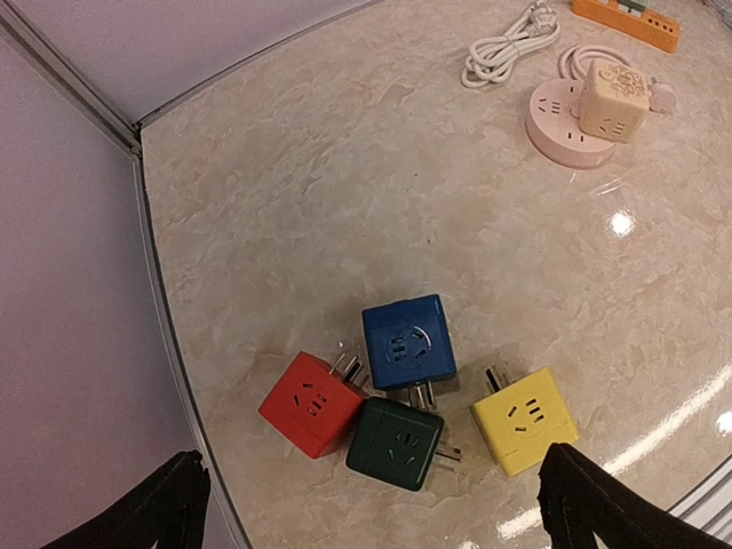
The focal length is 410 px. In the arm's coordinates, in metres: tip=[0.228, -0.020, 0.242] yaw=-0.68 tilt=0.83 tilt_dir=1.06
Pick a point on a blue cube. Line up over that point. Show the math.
Blue cube: pixel (407, 337)
Going straight down, the gripper lands at: (420, 440)
Gap right in the image ≈ -0.005 m
Gap up in the image ≈ 0.072 m
Image right, in the arm's axes = (cos(yaw), sin(yaw)) = (cos(-0.68), sin(-0.68)) = (0.778, -0.629)
Image up, in the arm's axes = (-sin(yaw), cos(yaw)) = (0.629, 0.778)
Move = gap right * image right + gap up * image up = -0.005 * (0.778, -0.629) + 0.072 * (0.629, 0.778) = (0.041, 0.059) m
Target = tip + move = (0.228, -0.020) + (0.041, 0.059) = (0.269, 0.039) m
Distance to move = sqrt(0.041^2 + 0.059^2) = 0.072 m
Lined up already (within 0.02 m)? 0.072 >= 0.02, so no
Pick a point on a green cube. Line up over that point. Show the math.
Green cube: pixel (397, 437)
Going straight down, the gripper lands at: (420, 440)
Gap right in the image ≈ -0.016 m
Gap up in the image ≈ 0.002 m
Image right, in the arm's axes = (cos(yaw), sin(yaw)) = (cos(-0.68), sin(-0.68)) = (0.778, -0.629)
Image up, in the arm's axes = (-sin(yaw), cos(yaw)) = (0.629, 0.778)
Move = gap right * image right + gap up * image up = -0.016 * (0.778, -0.629) + 0.002 * (0.629, 0.778) = (-0.011, 0.012) m
Target = tip + move = (0.228, -0.020) + (-0.011, 0.012) = (0.217, -0.008) m
Distance to move = sqrt((-0.011)^2 + 0.012^2) = 0.016 m
Lined up already (within 0.02 m)? 0.016 < 0.02, so yes
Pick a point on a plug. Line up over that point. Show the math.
Plug: pixel (313, 403)
Going straight down, the gripper lands at: (420, 440)
Gap right in the image ≈ -0.075 m
Gap up in the image ≈ 0.028 m
Image right, in the arm's axes = (cos(yaw), sin(yaw)) = (cos(-0.68), sin(-0.68)) = (0.778, -0.629)
Image up, in the arm's axes = (-sin(yaw), cos(yaw)) = (0.629, 0.778)
Move = gap right * image right + gap up * image up = -0.075 * (0.778, -0.629) + 0.028 * (0.629, 0.778) = (-0.041, 0.069) m
Target = tip + move = (0.228, -0.020) + (-0.041, 0.069) = (0.187, 0.049) m
Distance to move = sqrt((-0.041)^2 + 0.069^2) = 0.080 m
Lined up already (within 0.02 m)? 0.080 >= 0.02, so no
